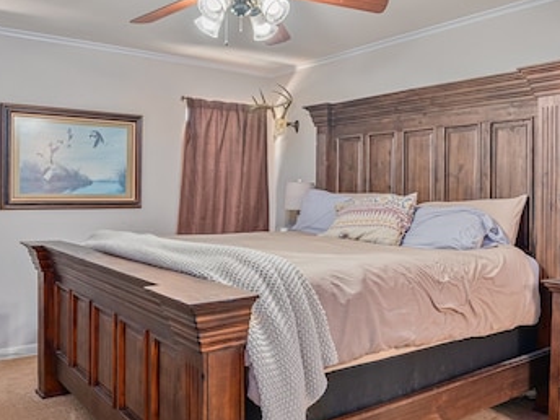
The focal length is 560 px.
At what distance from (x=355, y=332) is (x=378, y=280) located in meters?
0.27

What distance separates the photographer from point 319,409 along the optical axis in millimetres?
2145

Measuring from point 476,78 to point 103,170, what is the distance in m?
3.02

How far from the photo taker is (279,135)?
18.4ft

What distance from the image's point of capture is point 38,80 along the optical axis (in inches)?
174

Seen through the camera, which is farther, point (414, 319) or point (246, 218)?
point (246, 218)

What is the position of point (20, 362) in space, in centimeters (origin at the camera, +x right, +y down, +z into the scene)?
(-192, 113, 422)

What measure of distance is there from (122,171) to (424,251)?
283 cm

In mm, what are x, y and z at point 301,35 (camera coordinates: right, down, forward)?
(175, -1362, 4327)

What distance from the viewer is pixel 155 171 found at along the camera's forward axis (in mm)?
4983

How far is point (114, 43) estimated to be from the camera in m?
4.65

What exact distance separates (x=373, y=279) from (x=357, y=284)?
0.11 m

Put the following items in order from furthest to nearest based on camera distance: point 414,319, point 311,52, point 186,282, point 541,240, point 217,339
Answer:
point 311,52 > point 541,240 > point 414,319 > point 186,282 > point 217,339

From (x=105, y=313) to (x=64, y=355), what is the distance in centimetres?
80

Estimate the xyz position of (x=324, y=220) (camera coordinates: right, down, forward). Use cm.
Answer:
(35, 8, 430)

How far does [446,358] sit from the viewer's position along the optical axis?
265cm

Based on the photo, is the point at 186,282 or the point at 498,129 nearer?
the point at 186,282

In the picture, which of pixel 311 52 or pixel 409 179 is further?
pixel 311 52

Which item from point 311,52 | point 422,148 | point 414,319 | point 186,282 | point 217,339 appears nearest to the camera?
point 217,339

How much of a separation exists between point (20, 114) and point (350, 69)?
8.84 feet

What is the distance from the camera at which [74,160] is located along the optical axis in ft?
15.1

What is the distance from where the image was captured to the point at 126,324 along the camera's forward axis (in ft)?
7.81

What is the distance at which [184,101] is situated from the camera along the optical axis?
512 cm
